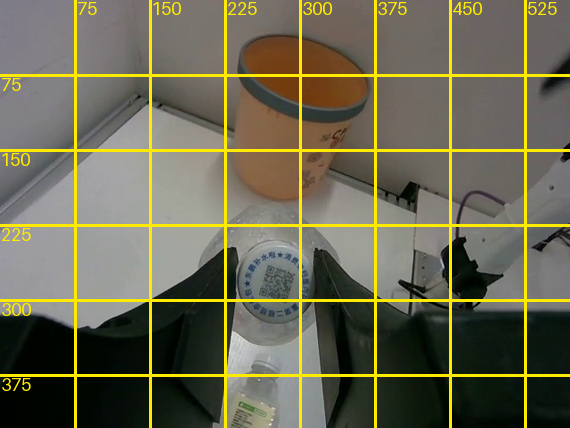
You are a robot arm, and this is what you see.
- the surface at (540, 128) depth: 69.7 centimeters.
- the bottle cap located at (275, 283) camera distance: 12.7 centimeters.
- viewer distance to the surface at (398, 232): 77.1 centimeters.
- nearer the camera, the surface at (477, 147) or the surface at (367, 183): The surface at (477, 147).
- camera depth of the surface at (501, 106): 68.6 centimeters.
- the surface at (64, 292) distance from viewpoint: 52.8 centimeters.
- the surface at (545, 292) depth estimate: 76.0 centimeters.
